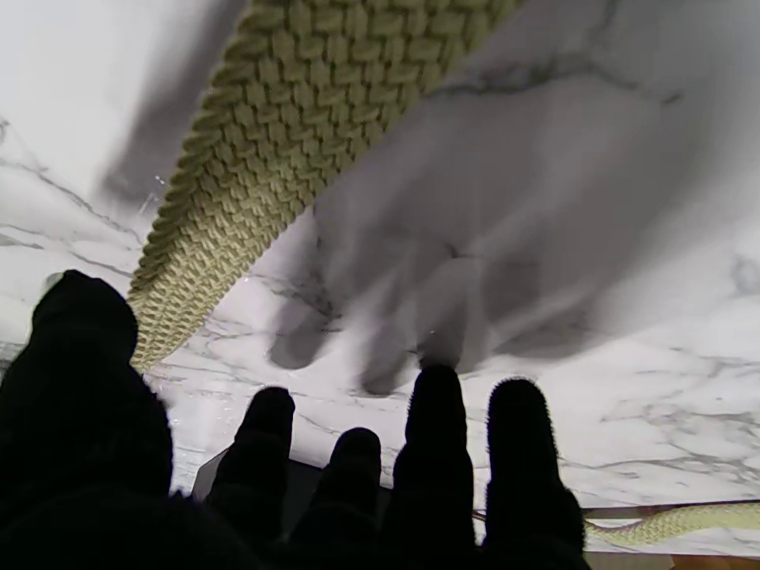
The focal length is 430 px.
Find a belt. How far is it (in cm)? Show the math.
Pixel: (264, 157)
Opposite edges: (216, 69), (330, 182)
Apparent size = √((330 - 216)² + (182 - 69)²) = 161 px
Physical size ≈ 2.7 cm
Depth = focal length · physical size / apparent size = 430 · 2.7 / 161 = 7.2 cm
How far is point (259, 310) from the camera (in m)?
0.151
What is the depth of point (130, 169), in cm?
10.6
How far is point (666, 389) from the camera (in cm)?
14.4
